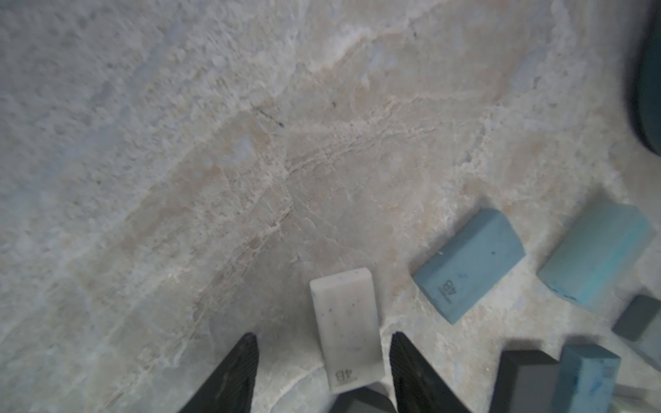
### Suppose the pale blue eraser at x=588, y=364 is rotated so it points at the white eraser at x=343, y=293. Does it then point right or left in the camera's view?
Left.

### A scan reads the image's pixels row by row starting from the bottom. Which does it reach first, the white eraser at x=343, y=293 or the pale blue eraser at x=588, y=364?
The pale blue eraser.

### Suppose the image were accidentally flipped horizontally. Would the pale blue eraser at x=588, y=364 then show up to the right or left of the light blue eraser at x=462, y=271?
Left.

### Facing the same way as the lens, would the light blue eraser at x=462, y=271 be off to your left or right?
Right.

### Suppose a haze effect is added that grows stronger toward the bottom of the picture; which of the white eraser at x=343, y=293 or the pale blue eraser at x=588, y=364 looks hazier?
The pale blue eraser.

